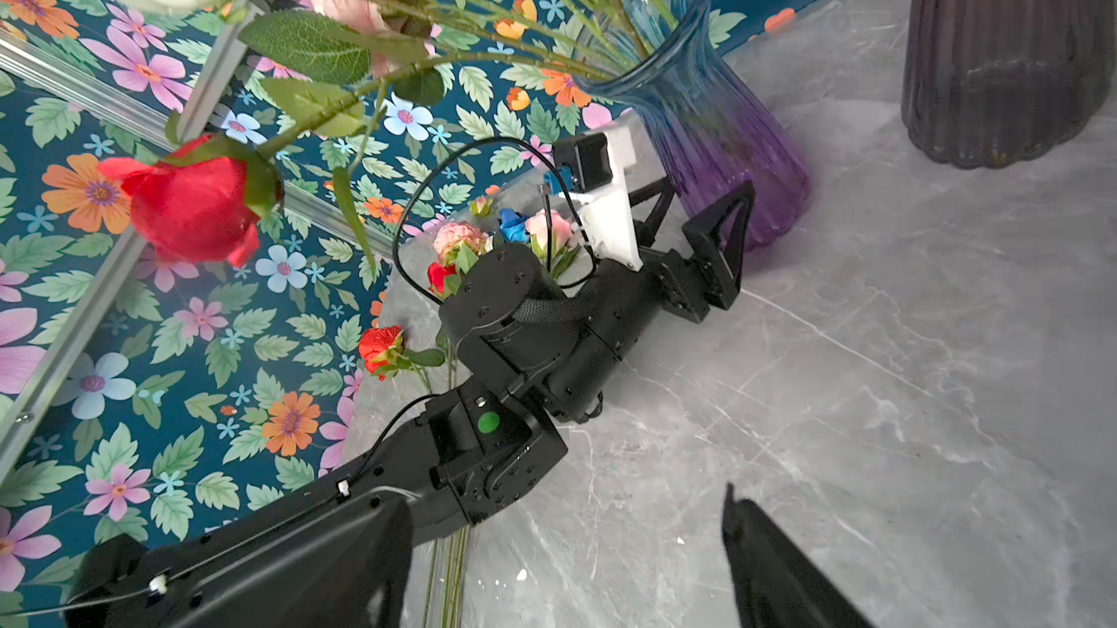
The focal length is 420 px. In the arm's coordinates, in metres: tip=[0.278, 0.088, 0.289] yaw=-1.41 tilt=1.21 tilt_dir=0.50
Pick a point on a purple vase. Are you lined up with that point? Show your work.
Purple vase: at (720, 141)
Spot straight below the gripper: (851, 566)
Offset right in the picture: about 0.027 m, ignoring height (the point only appears left of the landing spot because of the viewpoint)
Offset up in the picture: about 0.244 m
Picture right, in the arm's axes = (cos(yaw), sin(yaw)) = (cos(-1.41), sin(-1.41)) = (0.160, -0.987)
Picture up, in the arm's axes = (-sin(yaw), cos(yaw)) = (0.987, 0.160)
Move = offset right * picture right + offset up * picture up = 0.027 * (0.160, -0.987) + 0.244 * (0.987, 0.160) = (0.245, 0.012) m
New position = tip + move = (0.278, 0.088) + (0.245, 0.012) = (0.523, 0.100) m
Distance to move = sqrt(0.245^2 + 0.012^2) = 0.245 m
Lined up (within 0.02 m)? 0.245 >= 0.02, so no
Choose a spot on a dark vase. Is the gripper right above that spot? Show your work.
Dark vase: at (1010, 36)
Spot straight below the gripper: (851, 566)
Offset right in the picture: about 0.182 m
Offset up in the picture: about 0.223 m
Picture right, in the arm's axes = (cos(yaw), sin(yaw)) = (cos(-1.41), sin(-1.41)) = (0.160, -0.987)
Picture up, in the arm's axes = (-sin(yaw), cos(yaw)) = (0.987, 0.160)
Move = offset right * picture right + offset up * picture up = 0.182 * (0.160, -0.987) + 0.223 * (0.987, 0.160) = (0.249, -0.144) m
New position = tip + move = (0.278, 0.088) + (0.249, -0.144) = (0.527, -0.056) m
Distance to move = sqrt(0.249^2 + (-0.144)^2) = 0.288 m
Lined up (within 0.02 m)? 0.288 >= 0.02, so no
